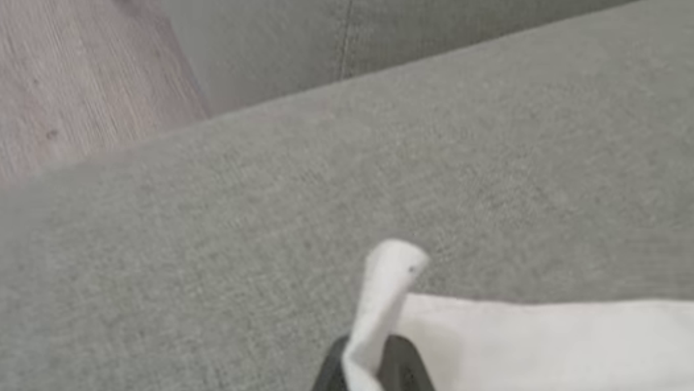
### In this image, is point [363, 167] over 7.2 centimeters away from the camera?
Yes.

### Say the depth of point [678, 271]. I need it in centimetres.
13.7 centimeters.

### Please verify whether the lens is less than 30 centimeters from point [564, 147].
Yes.

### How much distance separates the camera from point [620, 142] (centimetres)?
16.4 centimeters.

